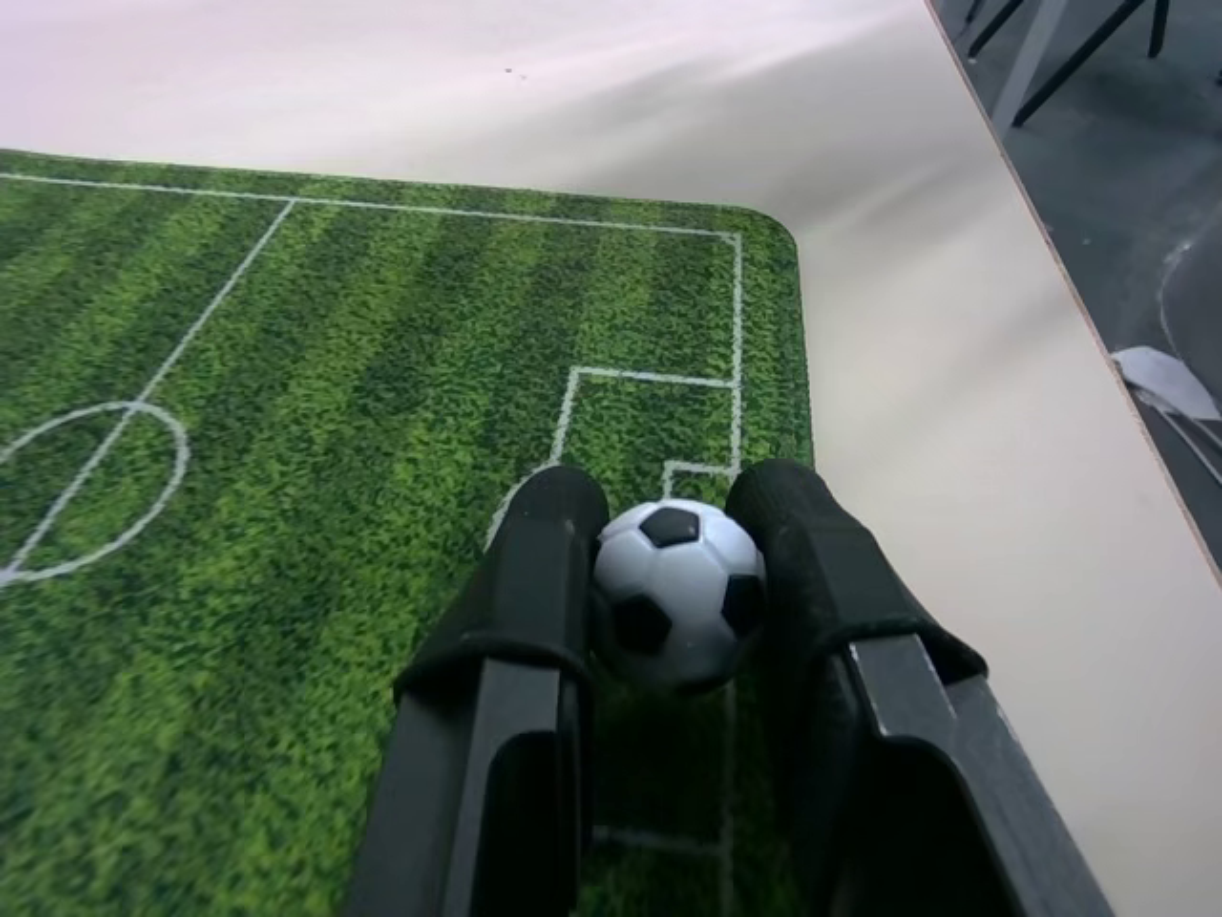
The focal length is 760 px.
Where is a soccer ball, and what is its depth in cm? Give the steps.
Position in the image: (676, 568)
Edge pixels: (675, 692), (681, 501)
Apparent size = sqrt((681 - 675)**2 + (692 - 501)**2) = 191 px
Real size ~ 2.1 cm
Depth = focal length * real size / apparent size = 760 * 2.1 / 191 = 8.4 cm
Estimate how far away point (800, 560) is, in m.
0.074
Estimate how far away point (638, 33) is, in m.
0.260
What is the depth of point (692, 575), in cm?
7.9
